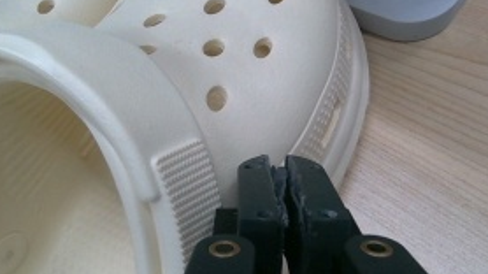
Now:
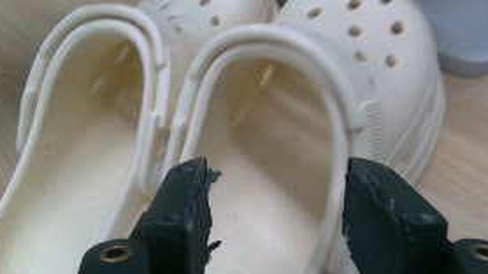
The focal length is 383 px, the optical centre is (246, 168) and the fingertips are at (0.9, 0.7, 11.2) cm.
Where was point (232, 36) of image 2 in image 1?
out of view
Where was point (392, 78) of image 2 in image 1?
[257, 78]
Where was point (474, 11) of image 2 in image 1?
out of view
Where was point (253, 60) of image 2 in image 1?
[16, 84]
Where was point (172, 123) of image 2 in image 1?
out of view
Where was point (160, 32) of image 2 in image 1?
out of view
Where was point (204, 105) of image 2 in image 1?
out of view
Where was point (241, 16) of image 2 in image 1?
out of view
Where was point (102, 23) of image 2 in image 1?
out of view
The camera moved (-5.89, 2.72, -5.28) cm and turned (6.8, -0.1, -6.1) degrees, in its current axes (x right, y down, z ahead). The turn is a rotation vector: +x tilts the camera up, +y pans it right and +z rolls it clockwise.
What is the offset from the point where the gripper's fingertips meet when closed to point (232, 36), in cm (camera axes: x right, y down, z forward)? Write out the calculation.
Match in image 1: out of view, so can't triangulate
Depth by eye: about 14.3 cm
Right of the camera = (x - centre x) * depth / focal length = (232 - 246) * 14.3 / 383 = -0.5 cm
Down from the camera = (y - centre y) * depth / focal length = (36 - 168) * 14.3 / 383 = -4.9 cm
Offset = (right, down, depth) - fingertips = (-0.5, -4.9, 14.3) - (0.9, 0.7, 11.2) = (-1.4, -5.6, 3.1) cm
If I closed now, would that point be between the fingertips? no
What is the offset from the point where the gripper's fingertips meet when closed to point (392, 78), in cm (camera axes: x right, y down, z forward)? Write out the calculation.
Match in image 1: (257, 78)
Lens distortion: small
With the camera's turn undone = (257, 78) rotated by (-6.8, 0.1, 6.1) degrees = (264, 126)
Disparity in x = 264 - 392 = -128 px
Pixels from centre = 264 - 246 = 18 px
Depth = (focal length * move right - pixels from centre * move ahead) / disparity = (383 * (-5.89) - 18 * (-5.28)) / (-128) = (-2255.87 - (-95.04)) / (-128) = -2160.83 / (-128) = 16.9 cm
Right of the camera = (x - centre x) * depth / focal length = (392 - 246) * 16.9 / 383 = 6.4 cm
Down from the camera = (y - centre y) * depth / focal length = (78 - 168) * 16.9 / 383 = -4.0 cm
Offset = (right, down, depth) - fingertips = (6.4, -4.0, 16.9) - (0.9, 0.7, 11.2) = (5.5, -4.7, 5.7) cm
If I closed now, would that point be between the fingertips? no
